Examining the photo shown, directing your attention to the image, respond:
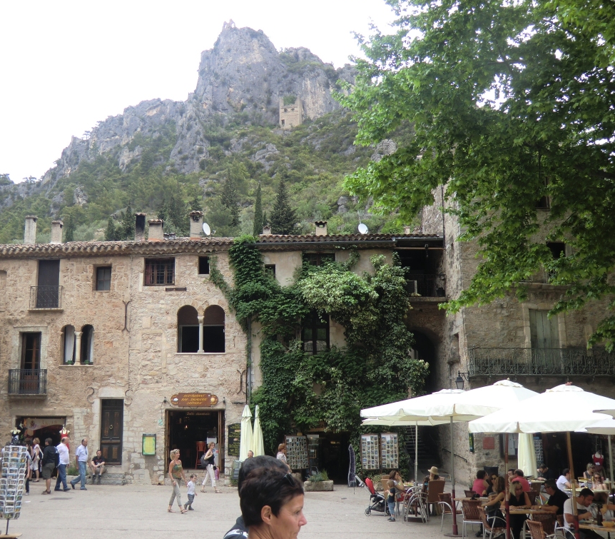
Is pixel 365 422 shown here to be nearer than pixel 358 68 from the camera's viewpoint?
No

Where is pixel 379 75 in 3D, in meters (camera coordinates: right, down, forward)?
(1.46, -3.96, 13.41)

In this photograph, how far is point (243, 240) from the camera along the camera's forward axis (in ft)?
83.4

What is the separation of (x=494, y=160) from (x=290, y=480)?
1014cm

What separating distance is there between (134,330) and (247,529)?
23.6 metres

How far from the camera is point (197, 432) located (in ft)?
84.9

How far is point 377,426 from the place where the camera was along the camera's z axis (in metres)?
23.6

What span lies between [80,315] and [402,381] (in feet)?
42.2

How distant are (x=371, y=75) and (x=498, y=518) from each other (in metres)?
8.84

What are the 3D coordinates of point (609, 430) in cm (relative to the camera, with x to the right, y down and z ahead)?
(558, 297, 1220)

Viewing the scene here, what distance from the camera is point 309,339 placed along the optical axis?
25.4m

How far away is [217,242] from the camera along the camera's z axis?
25.6m

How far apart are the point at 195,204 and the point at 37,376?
1871 inches

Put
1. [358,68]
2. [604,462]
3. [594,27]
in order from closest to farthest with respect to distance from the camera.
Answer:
[594,27] < [358,68] < [604,462]

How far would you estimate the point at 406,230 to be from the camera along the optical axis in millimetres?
30979

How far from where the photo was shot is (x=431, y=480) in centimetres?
1503

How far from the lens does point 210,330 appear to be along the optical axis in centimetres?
2656

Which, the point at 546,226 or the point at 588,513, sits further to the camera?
the point at 546,226

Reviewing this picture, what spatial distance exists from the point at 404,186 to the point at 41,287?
60.2 feet

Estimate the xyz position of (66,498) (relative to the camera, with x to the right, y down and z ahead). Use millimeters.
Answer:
(-7023, 6680, 19197)

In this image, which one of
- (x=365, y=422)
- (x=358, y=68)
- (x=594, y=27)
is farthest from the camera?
(x=365, y=422)

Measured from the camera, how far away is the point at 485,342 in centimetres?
2332

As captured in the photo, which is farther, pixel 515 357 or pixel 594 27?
pixel 515 357
